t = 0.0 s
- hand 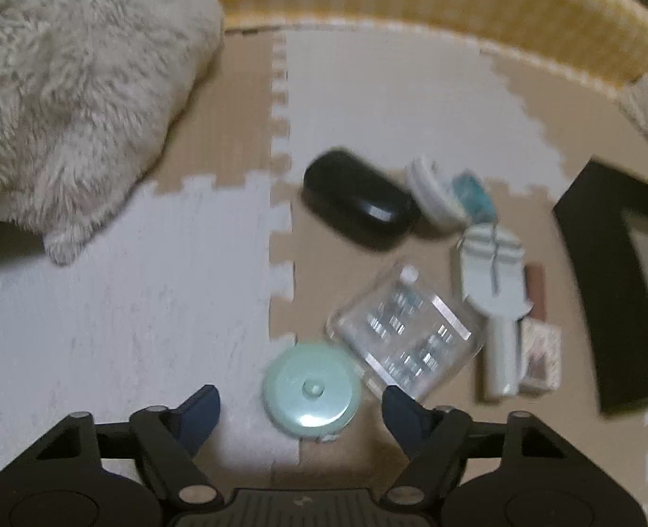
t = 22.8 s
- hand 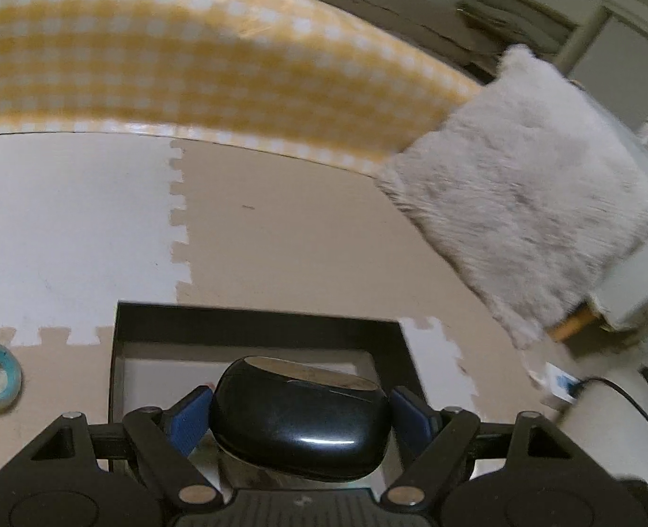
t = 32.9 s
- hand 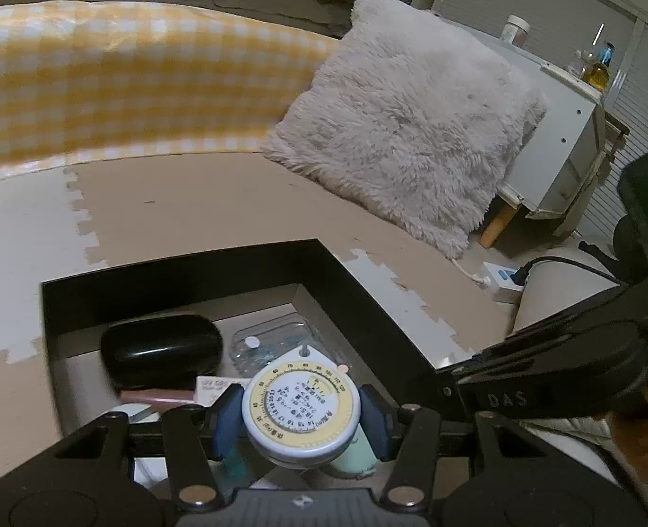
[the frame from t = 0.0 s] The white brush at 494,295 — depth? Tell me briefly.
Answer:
20.1 cm, roughly.
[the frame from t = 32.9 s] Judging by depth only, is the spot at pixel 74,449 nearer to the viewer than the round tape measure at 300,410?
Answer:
Yep
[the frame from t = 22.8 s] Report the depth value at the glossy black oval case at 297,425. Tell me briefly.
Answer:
Estimated at 11.3 cm.
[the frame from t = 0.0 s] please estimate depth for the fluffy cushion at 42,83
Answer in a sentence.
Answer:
It's roughly 13.9 cm from the lens.
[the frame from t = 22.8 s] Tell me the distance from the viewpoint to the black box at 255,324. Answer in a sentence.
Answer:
The black box at 255,324 sits about 22.4 cm away.
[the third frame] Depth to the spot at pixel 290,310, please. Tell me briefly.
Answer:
Looks like 29.2 cm.
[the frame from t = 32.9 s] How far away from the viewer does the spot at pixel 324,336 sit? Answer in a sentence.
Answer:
Its depth is about 27.4 cm.
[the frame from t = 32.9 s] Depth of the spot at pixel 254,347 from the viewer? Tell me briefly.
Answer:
Somewhere near 23.4 cm.
